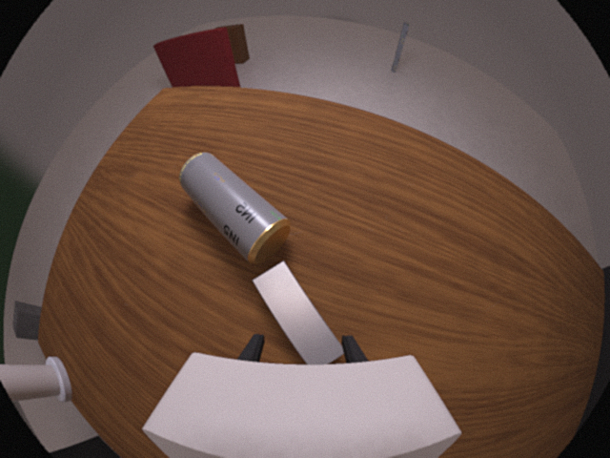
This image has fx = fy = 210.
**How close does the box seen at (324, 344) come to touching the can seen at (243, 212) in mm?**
13

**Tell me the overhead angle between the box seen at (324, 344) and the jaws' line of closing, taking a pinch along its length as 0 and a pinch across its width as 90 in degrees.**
56

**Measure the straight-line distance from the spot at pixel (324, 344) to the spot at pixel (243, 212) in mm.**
129

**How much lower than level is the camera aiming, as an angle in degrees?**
69

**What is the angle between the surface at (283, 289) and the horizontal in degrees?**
0

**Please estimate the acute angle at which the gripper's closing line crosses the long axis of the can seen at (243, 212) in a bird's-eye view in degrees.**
41

